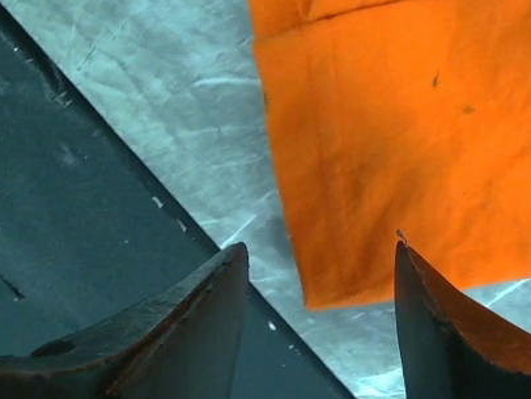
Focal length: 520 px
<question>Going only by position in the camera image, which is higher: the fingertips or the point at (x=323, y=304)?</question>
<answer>the fingertips</answer>
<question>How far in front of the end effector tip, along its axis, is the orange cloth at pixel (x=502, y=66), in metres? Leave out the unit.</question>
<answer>0.042</answer>
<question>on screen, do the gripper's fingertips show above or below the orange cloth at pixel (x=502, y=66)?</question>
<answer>below</answer>
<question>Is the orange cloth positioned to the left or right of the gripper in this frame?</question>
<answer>right</answer>
